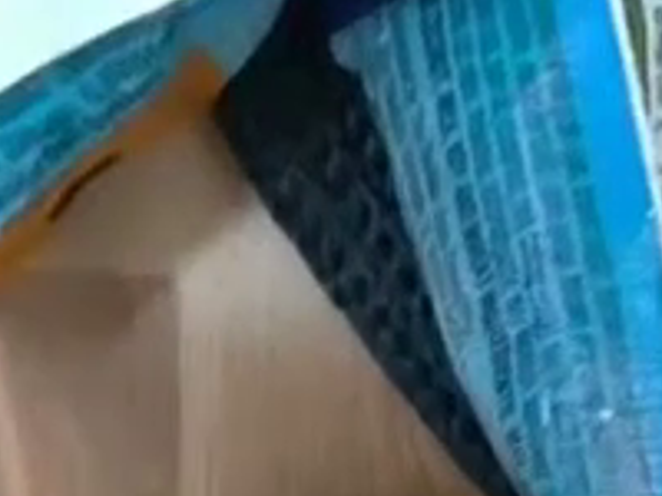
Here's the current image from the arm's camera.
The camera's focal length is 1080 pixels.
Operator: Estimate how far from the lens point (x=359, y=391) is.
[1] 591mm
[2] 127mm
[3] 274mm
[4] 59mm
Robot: [2]
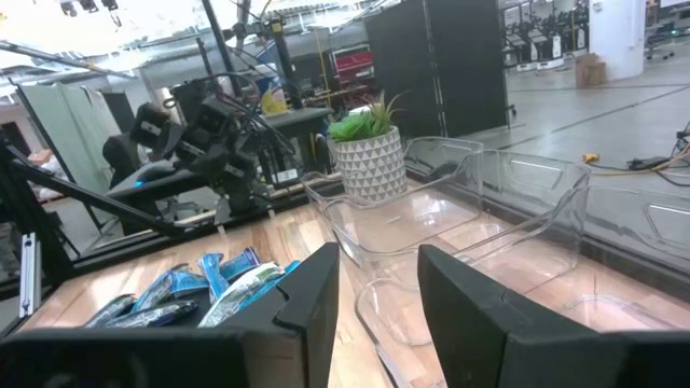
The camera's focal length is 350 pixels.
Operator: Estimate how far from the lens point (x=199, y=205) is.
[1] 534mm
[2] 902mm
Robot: [2]
